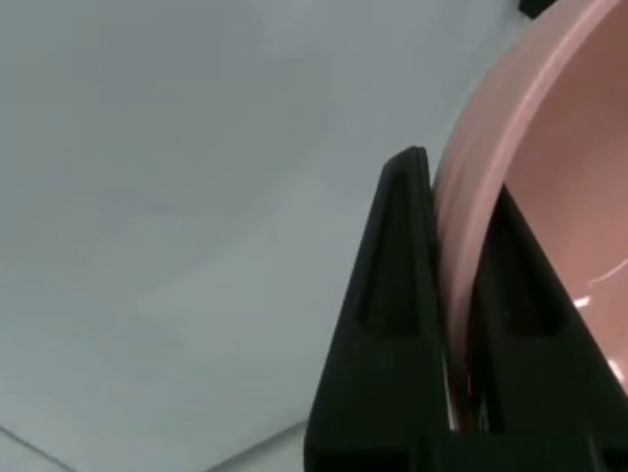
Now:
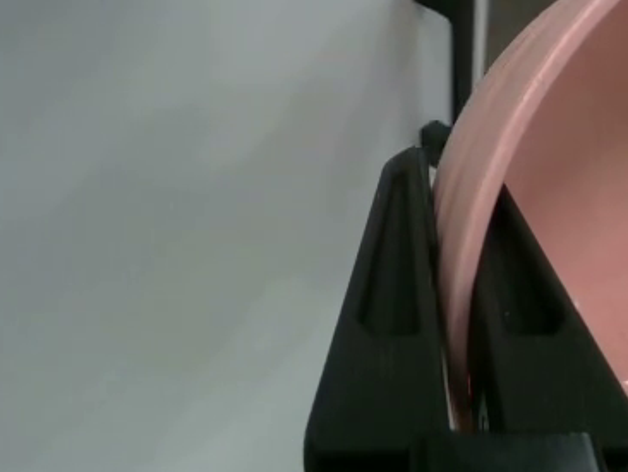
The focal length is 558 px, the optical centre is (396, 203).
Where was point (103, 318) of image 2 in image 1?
[214, 64]
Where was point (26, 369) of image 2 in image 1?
[154, 84]
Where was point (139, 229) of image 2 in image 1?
out of view
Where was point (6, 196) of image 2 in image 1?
out of view
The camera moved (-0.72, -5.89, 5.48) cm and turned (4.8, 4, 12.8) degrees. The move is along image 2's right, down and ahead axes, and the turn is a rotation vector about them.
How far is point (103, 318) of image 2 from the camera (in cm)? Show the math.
Same point in image 1: (214, 64)
Lens distortion: small
With the camera's turn undone = (214, 64) rotated by (-4.8, -4, -12.8) degrees = (151, 158)
Shift in y = 158 - 318 = -160 px
Pixels from centre = 158 - 203 = -45 px
Depth = (focal length * move down - pixels from centre * move ahead) / shift = (558 * (-5.89) - (-45) * 5.48) / (-160) = (-3286.62 - (-246.6)) / (-160) = -3040.02 / (-160) = 19.0 cm
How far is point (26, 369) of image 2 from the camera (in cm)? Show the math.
Same point in image 1: (154, 84)
Lens distortion: small
With the camera's turn undone = (154, 84) rotated by (-4.8, -4, -12.8) degrees = (93, 190)
Shift in y = 190 - 369 = -179 px
Pixels from centre = 190 - 203 = -13 px
Depth = (focal length * move down - pixels from centre * move ahead) / shift = (558 * (-5.89) - (-13) * 5.48) / (-179) = (-3286.62 - (-71.24)) / (-179) = -3215.38 / (-179) = 18.0 cm
